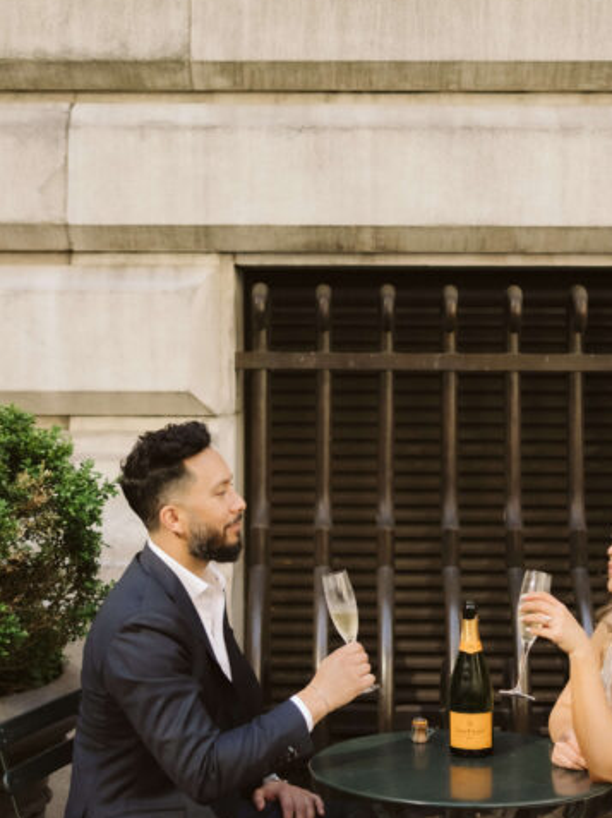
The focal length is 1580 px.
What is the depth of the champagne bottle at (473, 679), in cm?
387.5
